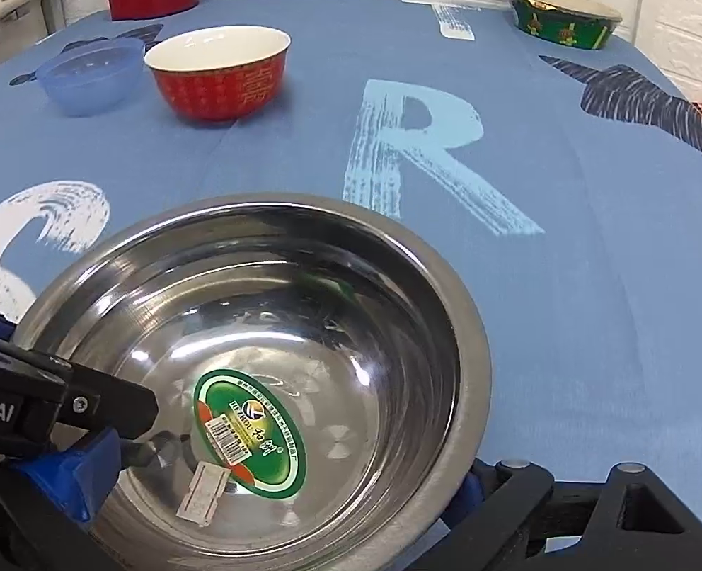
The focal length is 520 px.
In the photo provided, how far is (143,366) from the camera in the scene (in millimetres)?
164

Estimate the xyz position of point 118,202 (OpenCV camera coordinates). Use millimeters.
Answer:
(-139, -52, 295)

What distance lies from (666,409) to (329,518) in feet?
0.529

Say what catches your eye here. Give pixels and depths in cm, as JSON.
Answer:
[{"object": "bowl", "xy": [270, 353], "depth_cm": 17.2}]

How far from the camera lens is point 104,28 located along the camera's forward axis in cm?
62.6

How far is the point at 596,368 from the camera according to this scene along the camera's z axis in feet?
0.704

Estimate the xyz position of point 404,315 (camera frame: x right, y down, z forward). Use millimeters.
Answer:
(15, 8, 151)

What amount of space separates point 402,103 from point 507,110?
8.8 cm

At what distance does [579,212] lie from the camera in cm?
29.9

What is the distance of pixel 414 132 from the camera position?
1.186 feet

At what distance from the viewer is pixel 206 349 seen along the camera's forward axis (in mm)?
173

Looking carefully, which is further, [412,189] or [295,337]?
[412,189]

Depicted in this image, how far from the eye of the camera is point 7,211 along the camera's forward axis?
0.290 meters

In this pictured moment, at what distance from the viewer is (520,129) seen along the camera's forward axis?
377 mm

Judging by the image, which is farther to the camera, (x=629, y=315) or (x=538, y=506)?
(x=629, y=315)

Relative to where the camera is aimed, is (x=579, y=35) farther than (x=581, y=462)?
Yes

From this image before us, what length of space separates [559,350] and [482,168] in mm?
148

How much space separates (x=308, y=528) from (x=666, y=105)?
0.542 metres
